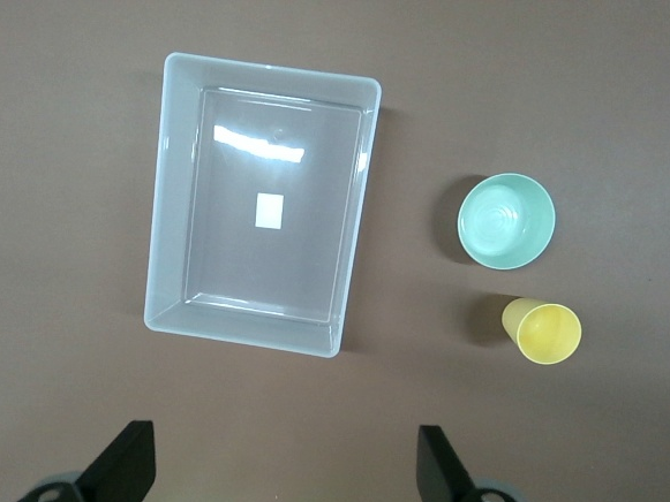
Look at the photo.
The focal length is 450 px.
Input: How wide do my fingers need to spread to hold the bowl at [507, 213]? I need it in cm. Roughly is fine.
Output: A gripper closing on the bowl at [507, 213] needs an opening of about 12 cm.
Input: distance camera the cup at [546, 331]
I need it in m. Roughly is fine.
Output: The range from the camera to the cup at [546, 331] is 0.59 m.
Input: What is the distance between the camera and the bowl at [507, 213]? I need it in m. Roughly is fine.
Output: In this image, the depth of the bowl at [507, 213] is roughly 0.59 m.
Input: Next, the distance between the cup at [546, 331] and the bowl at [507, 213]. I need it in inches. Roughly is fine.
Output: Going straight from the cup at [546, 331] to the bowl at [507, 213] covers 6 in.
